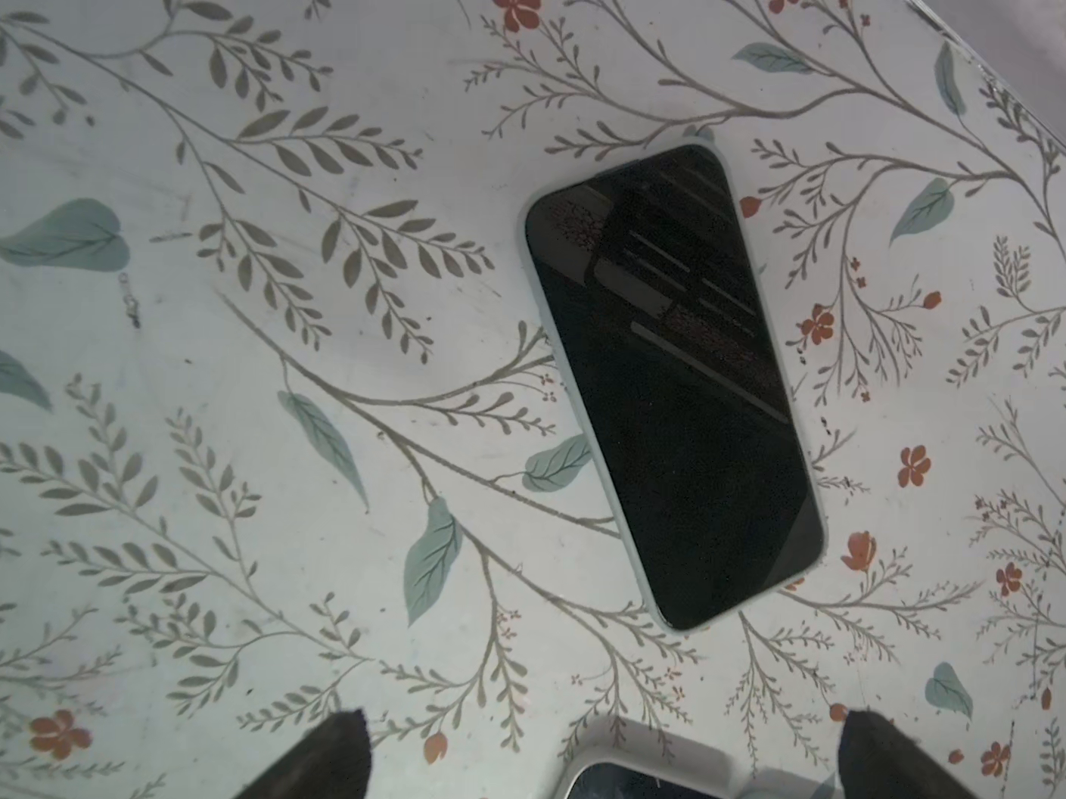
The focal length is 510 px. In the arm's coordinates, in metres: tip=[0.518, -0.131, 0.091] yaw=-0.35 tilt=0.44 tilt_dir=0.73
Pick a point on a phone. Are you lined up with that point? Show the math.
Phone: at (672, 384)
Spot straight below the gripper: (545, 582)
Gap right in the image ≈ 0.042 m
Gap up in the image ≈ 0.064 m
Image right, in the arm's axes = (cos(yaw), sin(yaw)) = (cos(-0.35), sin(-0.35)) = (0.939, -0.343)
Image up, in the arm's axes = (-sin(yaw), cos(yaw)) = (0.343, 0.939)
Move = gap right × image right + gap up × image up = 0.042 × (0.939, -0.343) + 0.064 × (0.343, 0.939) = (0.061, 0.046) m
Goal = tip + move = (0.518, -0.131) + (0.061, 0.046) = (0.579, -0.085) m
Length of the move = √(0.061² + 0.046²) = 0.076 m
Lined up (within 0.02 m)? 0.076 ≥ 0.02, so no
